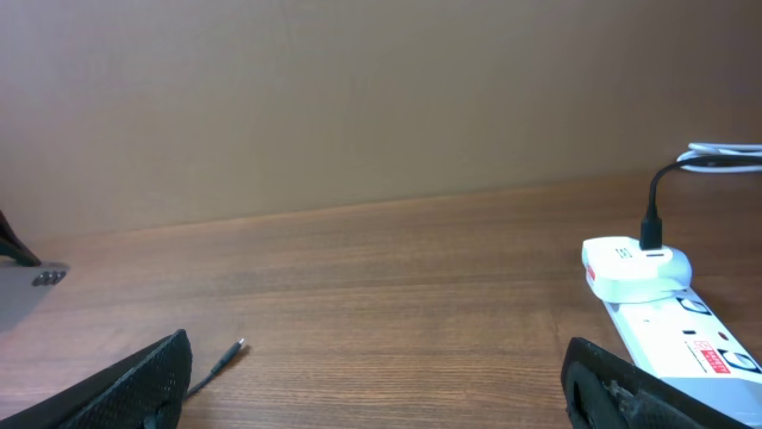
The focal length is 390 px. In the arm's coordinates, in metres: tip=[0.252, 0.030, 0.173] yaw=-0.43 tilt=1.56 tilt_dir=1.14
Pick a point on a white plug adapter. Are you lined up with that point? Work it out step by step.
White plug adapter: pixel (634, 274)
Where the gripper would land if lowered vertically: below the image
Gap right in the image ≈ 0.177 m
Gap up in the image ≈ 0.177 m
Image right, in the arm's axes = (cos(yaw), sin(yaw)) = (cos(-0.43), sin(-0.43)) = (0.909, -0.417)
Image up, in the arm's axes = (-sin(yaw), cos(yaw)) = (0.417, 0.909)
Move = gap right * image right + gap up * image up = 0.177 * (0.909, -0.417) + 0.177 * (0.417, 0.909) = (0.235, 0.087) m
Target = tip + move = (0.252, 0.030) + (0.235, 0.087) = (0.487, 0.117) m
Distance to move = sqrt(0.235^2 + 0.087^2) = 0.251 m
Lined up (within 0.02 m)? 0.251 >= 0.02, so no
